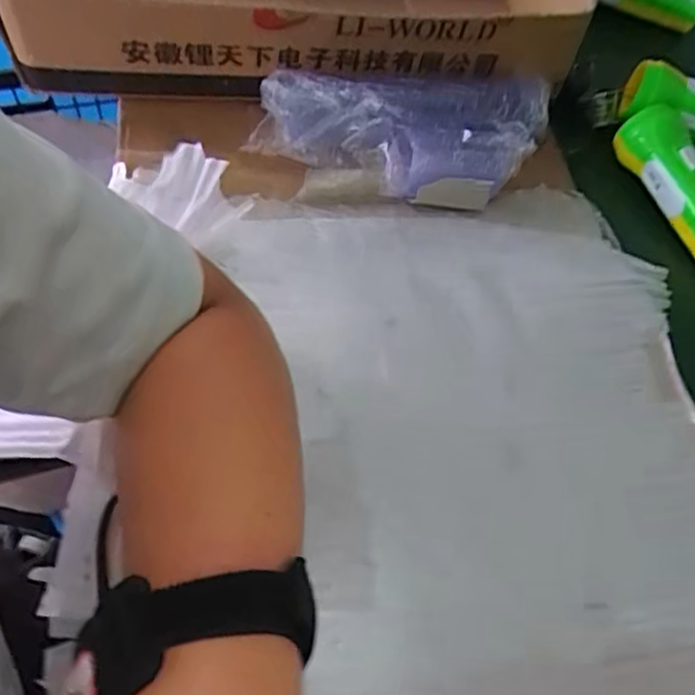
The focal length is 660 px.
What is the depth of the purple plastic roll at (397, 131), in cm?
45.8
